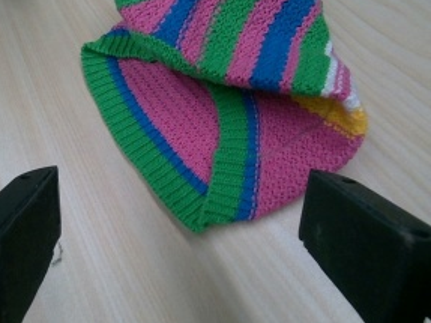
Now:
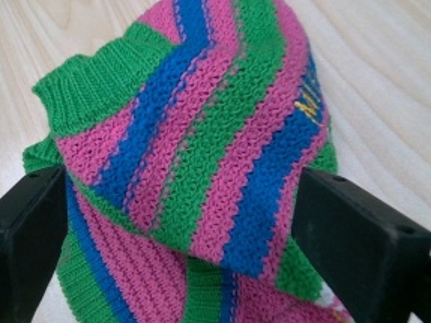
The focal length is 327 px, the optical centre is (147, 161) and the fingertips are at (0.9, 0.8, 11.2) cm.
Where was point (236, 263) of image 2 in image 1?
[262, 77]
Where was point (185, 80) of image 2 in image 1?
out of view
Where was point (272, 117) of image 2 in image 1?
out of view
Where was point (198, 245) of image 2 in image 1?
[233, 71]
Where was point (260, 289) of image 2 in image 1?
[277, 123]
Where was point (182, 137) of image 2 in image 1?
[217, 4]
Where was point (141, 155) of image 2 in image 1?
[189, 10]
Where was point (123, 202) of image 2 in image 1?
[177, 41]
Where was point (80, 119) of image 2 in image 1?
out of view
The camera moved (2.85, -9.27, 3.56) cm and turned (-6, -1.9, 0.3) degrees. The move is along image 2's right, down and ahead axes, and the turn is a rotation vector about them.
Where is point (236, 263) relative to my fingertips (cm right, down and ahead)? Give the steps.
Same point in image 1: (262, 77)
Lens distortion: small
Corrected for the turn = (262, 77) rotated by (6, 1.9, -0.3) degrees = (278, 37)
Parallax in y = 37 - 263 = -226 px
Pixels from centre = 37 - 161 = -124 px
Depth = (focal length * move down - pixels from centre * move ahead) / parallax = (327 * (-9.27) - (-124) * 3.56) / (-226) = (-3031.29 - (-441.44)) / (-226) = -2589.85 / (-226) = 11.5 cm
Right of the camera = (x - centre x) * depth / focal length = (236 - 147) * 11.5 / 327 = 3.1 cm
Down from the camera = (y - centre y) * depth / focal length = (263 - 161) * 11.5 / 327 = 3.6 cm
From the fingertips = (right, down, depth) - fingertips = (3.1, 3.6, 11.5) - (0.9, 0.8, 11.2) = (2.2, 2.8, 0.3) cm
Between the fingers? no
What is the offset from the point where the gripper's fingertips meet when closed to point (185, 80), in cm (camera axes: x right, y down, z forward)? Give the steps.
Same point in image 1: out of view, so can't triangulate
Estimated depth ≈ 12.7 cm
Right of the camera = (x - centre x) * depth / focal length = (185 - 147) * 12.7 / 327 = 1.5 cm
Down from the camera = (y - centre y) * depth / focal length = (80 - 161) * 12.7 / 327 = -3.1 cm
From the fingertips = (right, down, depth) - fingertips = (1.5, -3.1, 12.7) - (0.9, 0.8, 11.2) = (0.6, -3.9, 1.5) cm
Between the fingers? no
